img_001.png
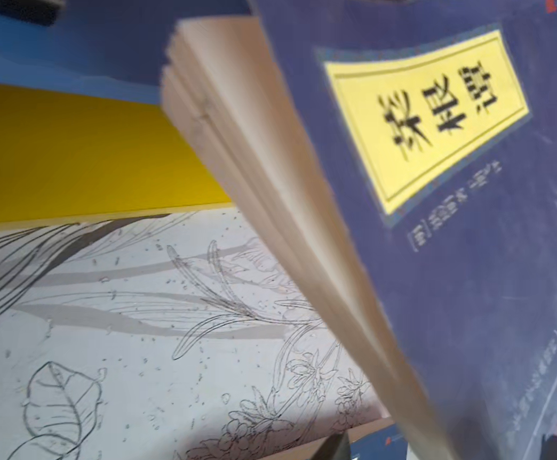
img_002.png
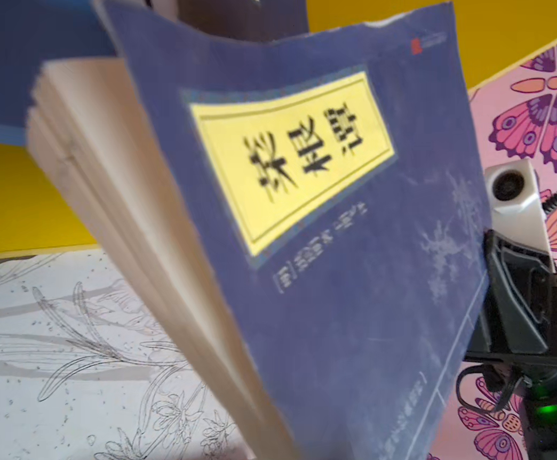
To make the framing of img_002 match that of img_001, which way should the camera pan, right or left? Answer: Left.
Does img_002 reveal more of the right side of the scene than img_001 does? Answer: Yes.
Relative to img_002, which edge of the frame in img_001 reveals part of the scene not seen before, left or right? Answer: Left.
